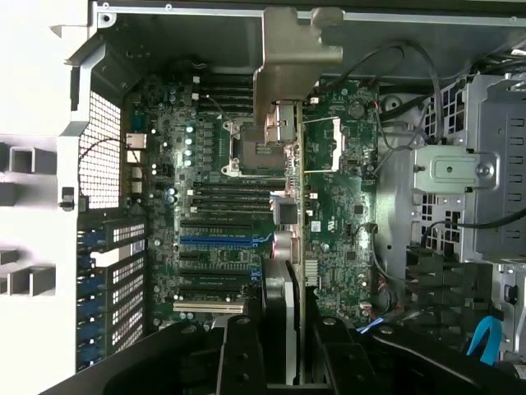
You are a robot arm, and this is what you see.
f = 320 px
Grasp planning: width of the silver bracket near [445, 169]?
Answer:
49 mm
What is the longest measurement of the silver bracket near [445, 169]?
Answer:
89 mm
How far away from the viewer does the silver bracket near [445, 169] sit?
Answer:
327 mm
